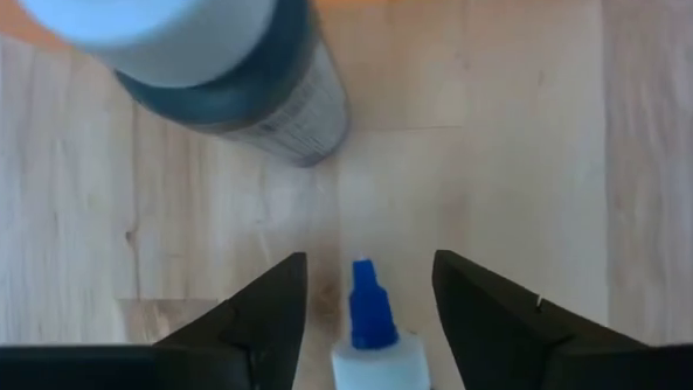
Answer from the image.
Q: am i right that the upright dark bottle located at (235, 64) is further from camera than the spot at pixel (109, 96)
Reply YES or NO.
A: NO
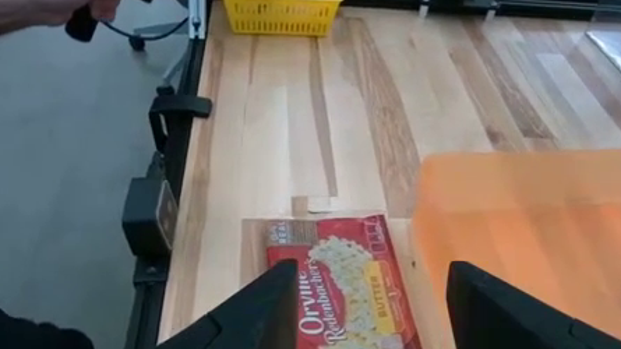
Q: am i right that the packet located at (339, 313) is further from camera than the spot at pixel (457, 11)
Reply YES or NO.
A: NO
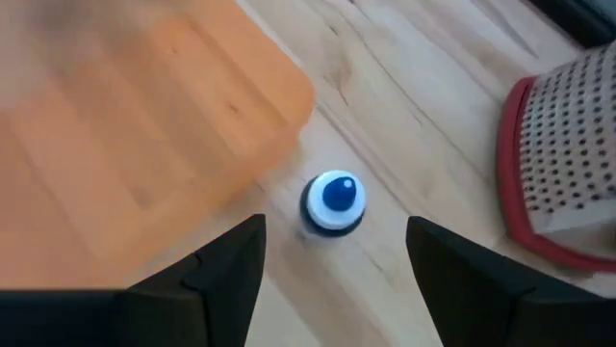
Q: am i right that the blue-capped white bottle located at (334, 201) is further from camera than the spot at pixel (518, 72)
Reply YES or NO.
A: NO
